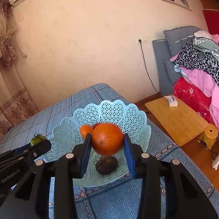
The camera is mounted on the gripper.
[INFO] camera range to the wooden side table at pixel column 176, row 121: 28.5 inches
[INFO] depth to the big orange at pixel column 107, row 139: 4.1 inches
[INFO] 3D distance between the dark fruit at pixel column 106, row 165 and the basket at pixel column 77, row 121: 6.2 inches
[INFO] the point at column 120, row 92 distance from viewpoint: 52.0 inches
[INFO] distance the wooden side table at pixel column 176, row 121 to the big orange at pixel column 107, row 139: 33.1 inches
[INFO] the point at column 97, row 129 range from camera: 4.4 inches
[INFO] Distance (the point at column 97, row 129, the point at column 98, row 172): 3.6 inches
